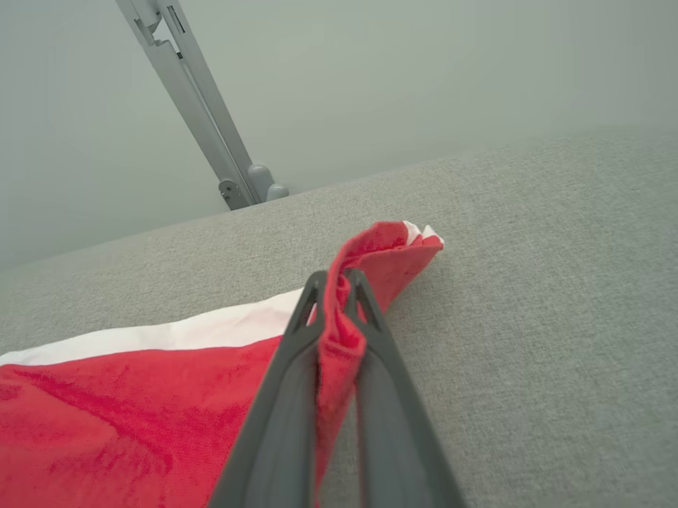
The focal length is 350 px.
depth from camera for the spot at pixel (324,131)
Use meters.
0.60 meters.
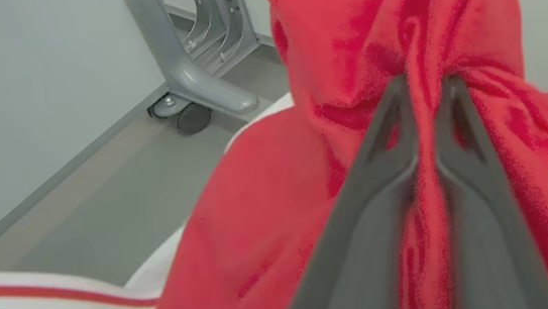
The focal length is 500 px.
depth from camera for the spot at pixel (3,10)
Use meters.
0.61 meters.
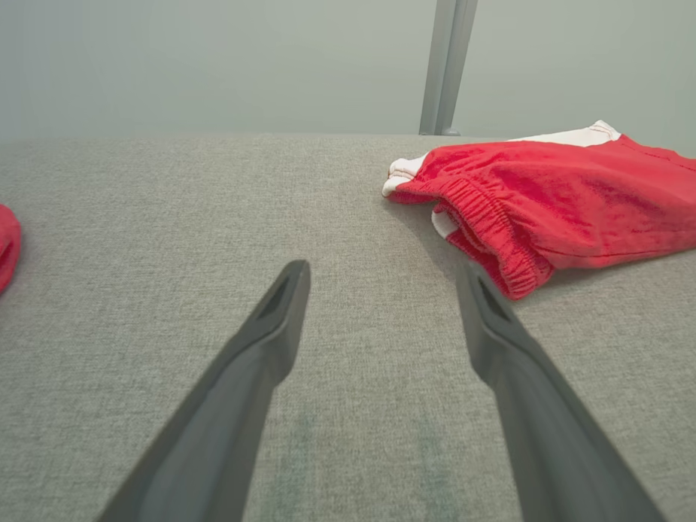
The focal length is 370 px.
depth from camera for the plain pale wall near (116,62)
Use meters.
0.58 meters.
